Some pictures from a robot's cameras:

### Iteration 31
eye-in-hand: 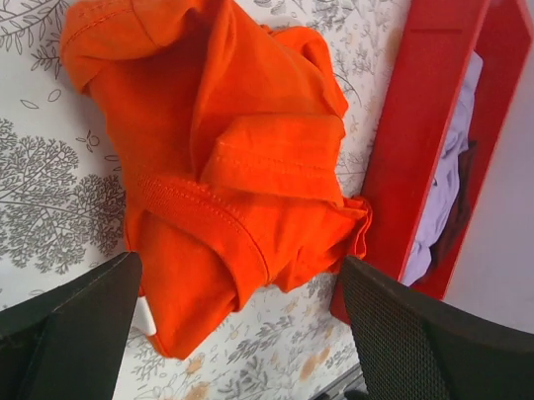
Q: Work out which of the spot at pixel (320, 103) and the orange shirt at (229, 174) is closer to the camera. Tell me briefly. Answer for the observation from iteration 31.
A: The orange shirt at (229, 174), I think.
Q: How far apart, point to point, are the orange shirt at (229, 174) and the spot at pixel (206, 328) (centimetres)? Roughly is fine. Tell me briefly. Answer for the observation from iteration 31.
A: About 10 cm, straight-line.

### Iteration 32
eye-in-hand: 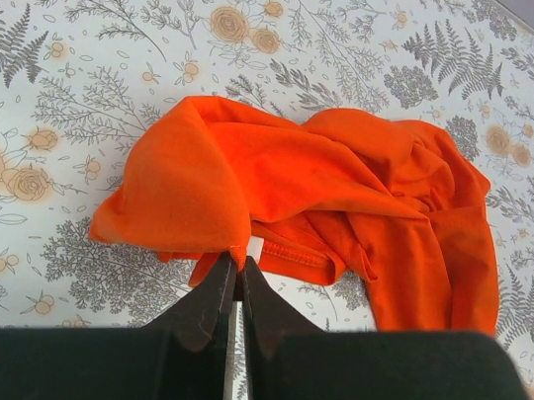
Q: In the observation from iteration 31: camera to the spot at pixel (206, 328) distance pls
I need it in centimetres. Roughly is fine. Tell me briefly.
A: The spot at pixel (206, 328) sits about 22 cm away.
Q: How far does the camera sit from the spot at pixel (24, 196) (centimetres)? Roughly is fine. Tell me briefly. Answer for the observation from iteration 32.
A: 30 cm or so.

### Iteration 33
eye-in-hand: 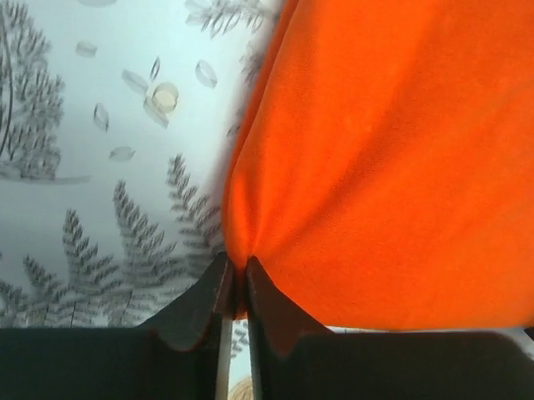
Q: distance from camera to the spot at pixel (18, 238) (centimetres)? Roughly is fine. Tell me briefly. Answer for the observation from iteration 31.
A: Maybe 18 cm.
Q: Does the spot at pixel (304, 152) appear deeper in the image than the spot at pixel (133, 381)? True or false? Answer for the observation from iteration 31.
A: false
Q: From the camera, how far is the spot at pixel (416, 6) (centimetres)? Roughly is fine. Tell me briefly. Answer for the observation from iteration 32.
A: Its depth is about 49 cm.
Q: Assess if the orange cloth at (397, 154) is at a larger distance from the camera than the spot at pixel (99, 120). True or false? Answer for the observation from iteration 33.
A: true
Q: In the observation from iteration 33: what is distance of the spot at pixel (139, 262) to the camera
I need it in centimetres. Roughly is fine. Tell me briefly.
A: About 13 cm from the camera.
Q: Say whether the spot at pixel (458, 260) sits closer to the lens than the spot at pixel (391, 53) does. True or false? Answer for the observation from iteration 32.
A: true
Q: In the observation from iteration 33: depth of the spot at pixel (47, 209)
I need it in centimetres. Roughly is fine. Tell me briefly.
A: 11 cm from the camera.
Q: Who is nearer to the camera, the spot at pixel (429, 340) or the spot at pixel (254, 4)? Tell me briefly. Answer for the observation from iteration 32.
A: The spot at pixel (429, 340).
